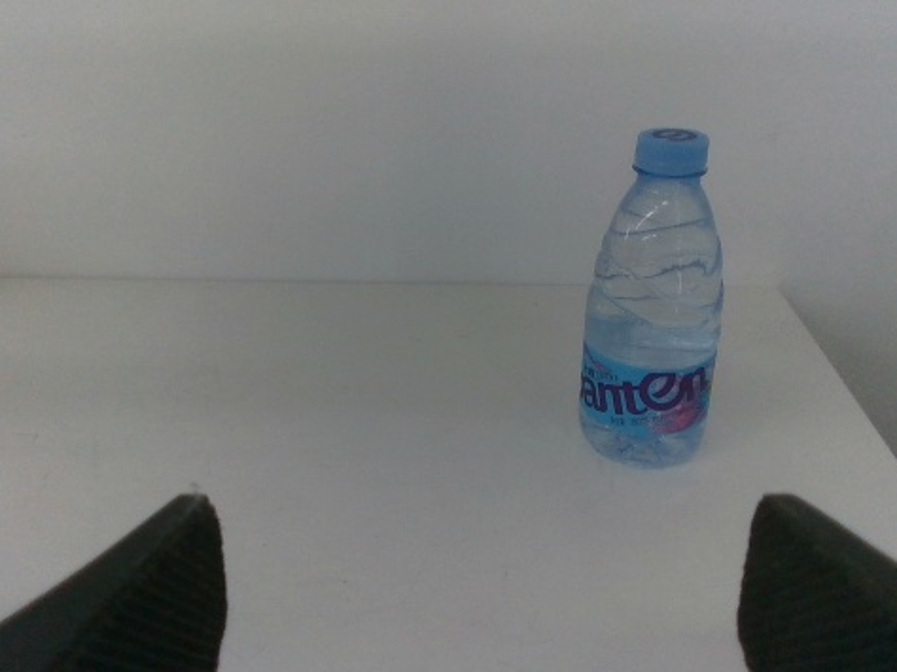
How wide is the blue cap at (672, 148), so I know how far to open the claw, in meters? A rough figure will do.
0.03 meters wide.
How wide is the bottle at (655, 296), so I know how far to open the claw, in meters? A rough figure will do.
0.06 meters wide.
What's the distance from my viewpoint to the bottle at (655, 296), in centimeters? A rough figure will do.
The depth is 40 centimeters.
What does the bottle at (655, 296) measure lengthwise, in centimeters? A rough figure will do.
17 centimeters end to end.
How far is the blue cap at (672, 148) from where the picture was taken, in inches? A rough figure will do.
It's about 15 inches away.
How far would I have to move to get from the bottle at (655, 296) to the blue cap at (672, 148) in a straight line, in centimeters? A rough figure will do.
Around 7 centimeters.
